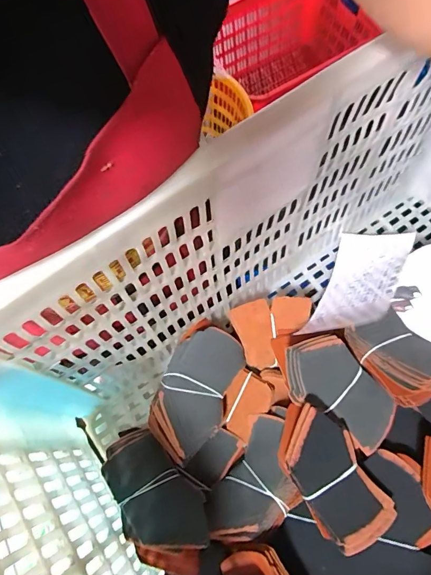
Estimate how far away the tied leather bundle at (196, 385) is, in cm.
46.2
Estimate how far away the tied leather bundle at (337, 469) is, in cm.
41.5
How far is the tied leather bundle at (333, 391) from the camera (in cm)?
44.9
